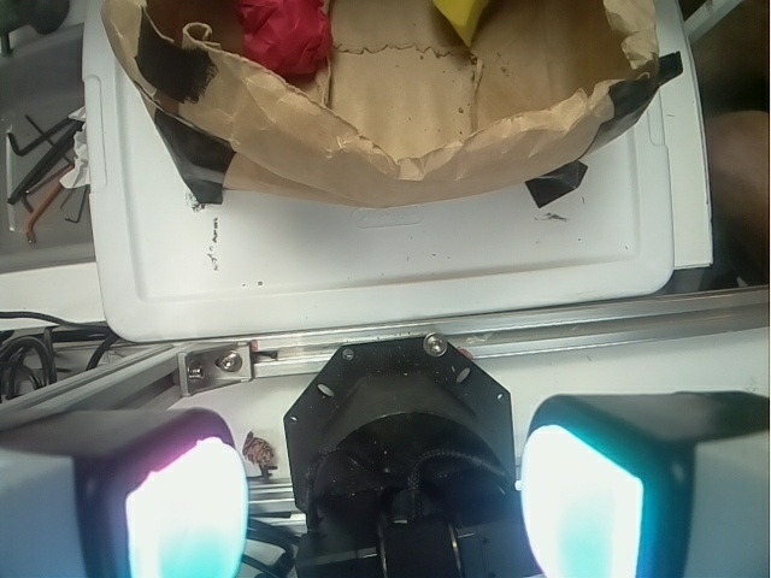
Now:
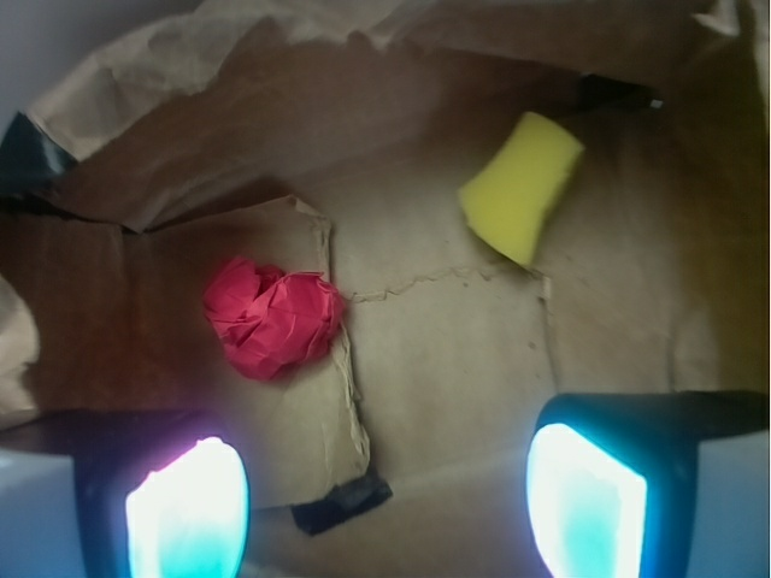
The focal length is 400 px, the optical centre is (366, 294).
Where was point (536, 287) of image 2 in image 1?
[471, 69]
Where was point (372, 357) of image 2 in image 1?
[344, 93]
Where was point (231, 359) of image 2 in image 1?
[247, 47]
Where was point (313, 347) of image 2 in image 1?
[306, 55]
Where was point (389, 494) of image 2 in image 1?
hidden
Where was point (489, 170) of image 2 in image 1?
out of view
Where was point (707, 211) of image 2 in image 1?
[595, 27]
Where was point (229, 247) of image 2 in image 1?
out of view
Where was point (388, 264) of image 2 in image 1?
[369, 30]
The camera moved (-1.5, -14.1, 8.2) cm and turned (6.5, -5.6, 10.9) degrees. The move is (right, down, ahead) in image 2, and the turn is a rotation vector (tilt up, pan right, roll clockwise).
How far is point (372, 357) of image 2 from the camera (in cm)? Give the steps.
Same point in image 1: (344, 93)
Lens distortion: small
With the camera's turn undone = (344, 93) rotated by (-6.5, 5.6, -10.9) degrees = (352, 151)
Shift in y = 151 - 357 = -206 px
Pixels from centre = 151 - 294 = -143 px
Depth = (focal length · move down - pixels from centre · move ahead) / shift = (400 · (-14.1) - (-143) · 8.2) / (-206) = (-5640 - (-1172.6)) / (-206) = -4467.4 / (-206) = 21.7 cm
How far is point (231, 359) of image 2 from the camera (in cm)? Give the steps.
Same point in image 1: (247, 47)
Lens distortion: too large to triangulate
Depth ≈ 17.9 cm
